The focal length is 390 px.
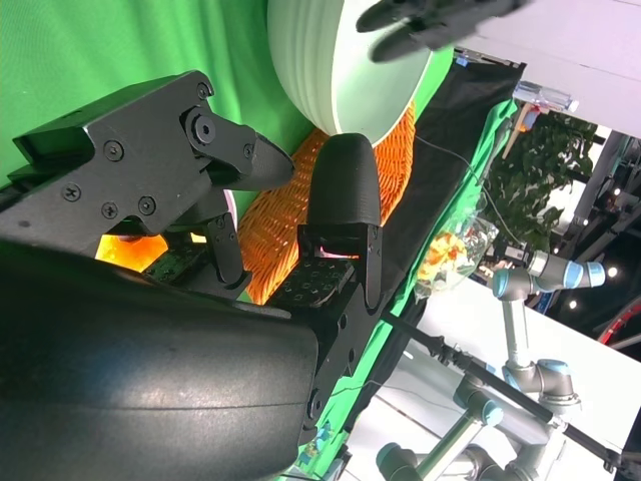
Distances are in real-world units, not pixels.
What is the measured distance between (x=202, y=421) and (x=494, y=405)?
132.7 centimetres

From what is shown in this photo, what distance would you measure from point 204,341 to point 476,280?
1854 mm

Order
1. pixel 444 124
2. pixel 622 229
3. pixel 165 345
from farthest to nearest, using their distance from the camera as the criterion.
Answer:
pixel 622 229, pixel 444 124, pixel 165 345

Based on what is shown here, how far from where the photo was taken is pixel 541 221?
128.62 inches

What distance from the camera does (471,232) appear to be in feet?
3.194

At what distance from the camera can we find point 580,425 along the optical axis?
1522 mm

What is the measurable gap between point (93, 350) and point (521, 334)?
1545mm

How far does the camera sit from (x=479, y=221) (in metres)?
1.000

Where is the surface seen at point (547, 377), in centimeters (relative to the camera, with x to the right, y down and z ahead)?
(79.9, 49.5, 138.9)

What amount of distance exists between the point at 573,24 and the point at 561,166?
1.800 metres

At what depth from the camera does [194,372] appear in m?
0.073

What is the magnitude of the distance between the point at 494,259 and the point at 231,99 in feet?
3.255

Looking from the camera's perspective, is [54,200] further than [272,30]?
No

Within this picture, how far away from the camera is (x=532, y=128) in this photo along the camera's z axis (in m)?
3.286

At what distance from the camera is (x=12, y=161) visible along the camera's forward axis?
0.620 ft

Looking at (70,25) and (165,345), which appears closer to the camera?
(165,345)

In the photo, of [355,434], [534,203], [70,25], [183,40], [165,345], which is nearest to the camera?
[165,345]

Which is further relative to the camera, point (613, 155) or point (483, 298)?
point (613, 155)

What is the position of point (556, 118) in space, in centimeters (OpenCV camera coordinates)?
(194.8, -102.5, 325.5)

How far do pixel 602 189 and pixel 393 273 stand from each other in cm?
480.5

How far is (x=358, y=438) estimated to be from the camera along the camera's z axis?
1581 mm

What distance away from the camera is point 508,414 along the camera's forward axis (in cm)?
136.9

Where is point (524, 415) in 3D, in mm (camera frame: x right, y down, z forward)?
(707, 625, 1371)
